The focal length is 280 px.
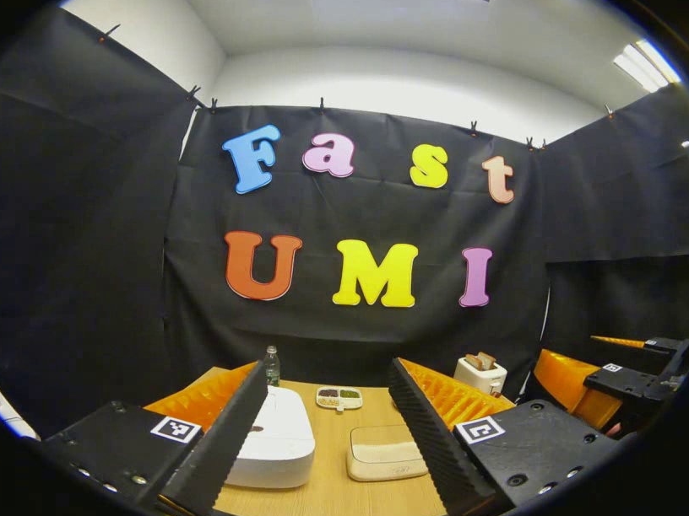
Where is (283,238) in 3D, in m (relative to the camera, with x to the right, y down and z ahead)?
(-0.243, -0.088, 1.046)

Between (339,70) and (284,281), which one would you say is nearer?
(284,281)

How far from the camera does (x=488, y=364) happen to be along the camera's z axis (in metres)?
0.696

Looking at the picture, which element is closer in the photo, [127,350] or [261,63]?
[127,350]

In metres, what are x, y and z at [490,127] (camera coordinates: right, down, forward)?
(0.787, -0.775, 1.120)

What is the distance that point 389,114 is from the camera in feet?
3.576

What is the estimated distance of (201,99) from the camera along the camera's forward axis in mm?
1046

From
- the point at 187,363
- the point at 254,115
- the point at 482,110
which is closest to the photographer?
the point at 187,363

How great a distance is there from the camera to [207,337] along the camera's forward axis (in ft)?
3.184

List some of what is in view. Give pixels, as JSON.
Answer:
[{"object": "white rice cooker", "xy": [276, 444]}, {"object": "wooden table", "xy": [331, 497]}]

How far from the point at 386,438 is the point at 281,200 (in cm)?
99.9

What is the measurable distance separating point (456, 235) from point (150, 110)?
55.27 inches

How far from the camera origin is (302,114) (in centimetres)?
107.4

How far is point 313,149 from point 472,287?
933 mm

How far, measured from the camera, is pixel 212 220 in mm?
1021

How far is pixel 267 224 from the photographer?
1.050m

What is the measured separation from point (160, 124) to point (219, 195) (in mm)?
466

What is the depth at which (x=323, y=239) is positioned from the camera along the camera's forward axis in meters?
1.053
